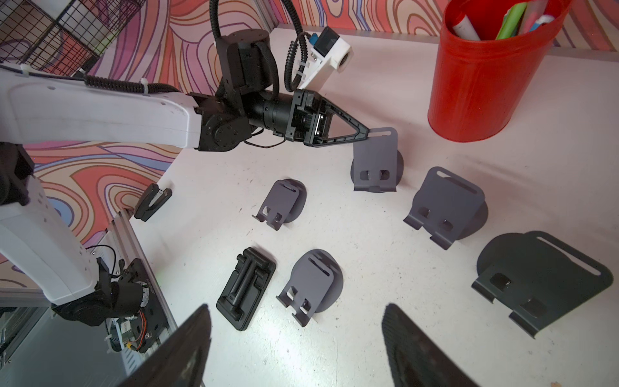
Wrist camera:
[request] Report the distance the grey sheet-metal phone stand at <312, 289> lies ahead of the fingertips along the gripper's heading. I need it in centimeters.
[reply] About 16.8 centimeters along the axis.
[request] What lateral offset separates the grey sheet-metal phone stand at <312, 289> from the gripper's fingertips, in centimeters?
[reply] About 1.9 centimeters right, I think.
